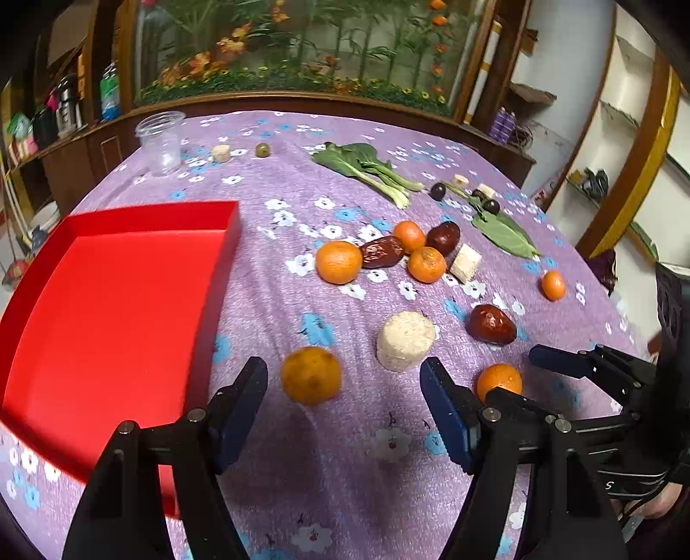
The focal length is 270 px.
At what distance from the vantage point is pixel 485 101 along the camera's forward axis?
115.3 centimetres

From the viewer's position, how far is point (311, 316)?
0.185m

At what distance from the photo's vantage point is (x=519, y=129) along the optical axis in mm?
1143

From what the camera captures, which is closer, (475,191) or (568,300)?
(568,300)

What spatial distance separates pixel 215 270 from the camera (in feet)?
0.519

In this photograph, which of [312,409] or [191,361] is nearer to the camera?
[191,361]

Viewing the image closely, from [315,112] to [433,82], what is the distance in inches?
27.22

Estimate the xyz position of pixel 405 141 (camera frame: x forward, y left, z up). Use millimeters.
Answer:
(540, -143, 351)

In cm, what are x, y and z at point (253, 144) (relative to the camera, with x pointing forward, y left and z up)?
(38.5, 15.5, 25.0)

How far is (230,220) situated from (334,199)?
13.6 cm

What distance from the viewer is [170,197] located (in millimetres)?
258

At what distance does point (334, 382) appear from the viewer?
0.448 feet

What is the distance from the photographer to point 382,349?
0.524 ft

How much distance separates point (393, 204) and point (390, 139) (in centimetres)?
32.0

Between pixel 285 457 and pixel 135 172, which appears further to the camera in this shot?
pixel 135 172

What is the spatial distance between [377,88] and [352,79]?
13.5cm

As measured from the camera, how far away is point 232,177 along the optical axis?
0.302 metres

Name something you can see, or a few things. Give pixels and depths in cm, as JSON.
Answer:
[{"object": "orange", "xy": [311, 375], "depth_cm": 13.1}]
